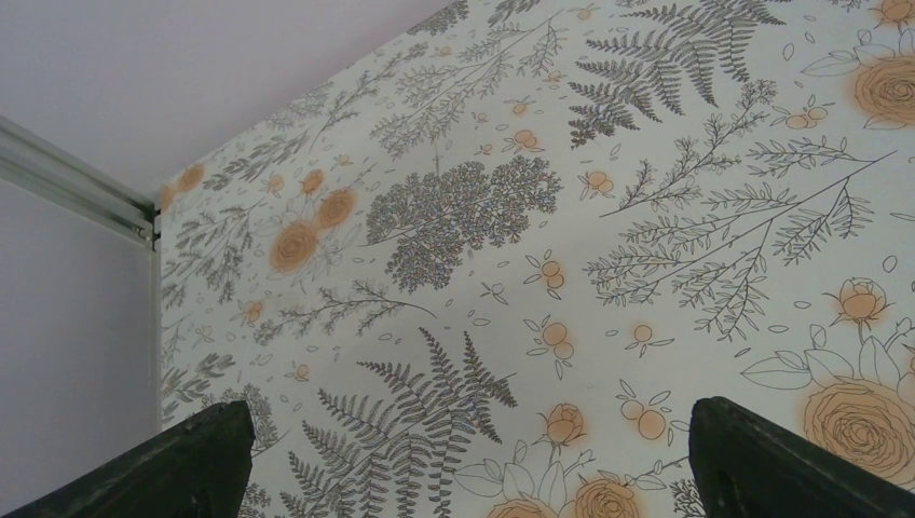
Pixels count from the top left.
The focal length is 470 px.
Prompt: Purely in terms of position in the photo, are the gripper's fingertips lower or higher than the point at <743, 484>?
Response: Higher.

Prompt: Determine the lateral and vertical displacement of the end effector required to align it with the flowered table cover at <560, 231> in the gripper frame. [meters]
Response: Right by 0.053 meters, down by 0.027 meters.

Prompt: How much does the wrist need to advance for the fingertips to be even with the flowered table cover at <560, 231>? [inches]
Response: 6.9 inches.

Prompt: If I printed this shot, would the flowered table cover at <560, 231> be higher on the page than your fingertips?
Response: Yes.

